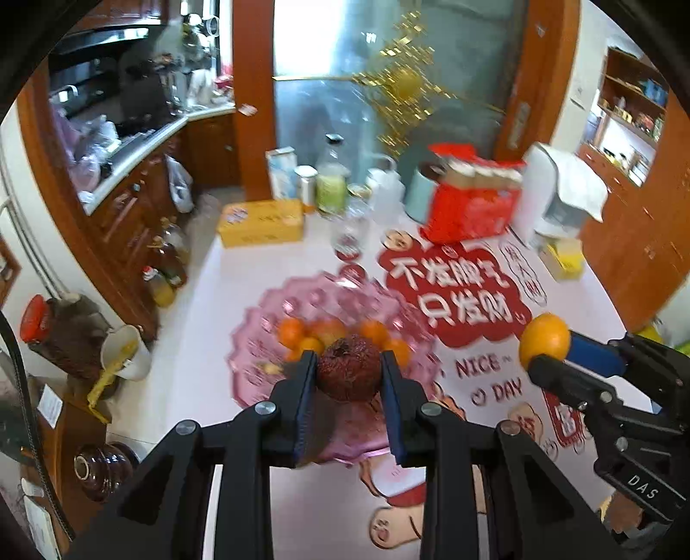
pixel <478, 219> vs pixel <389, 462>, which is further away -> pixel <478, 219>
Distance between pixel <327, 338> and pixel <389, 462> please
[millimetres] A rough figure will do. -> about 194 mm
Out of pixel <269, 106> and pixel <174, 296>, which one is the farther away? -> pixel <174, 296>
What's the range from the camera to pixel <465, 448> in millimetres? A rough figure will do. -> about 60 mm
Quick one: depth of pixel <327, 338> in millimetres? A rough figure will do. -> about 350 mm
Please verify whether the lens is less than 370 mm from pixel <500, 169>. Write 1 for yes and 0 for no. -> 0
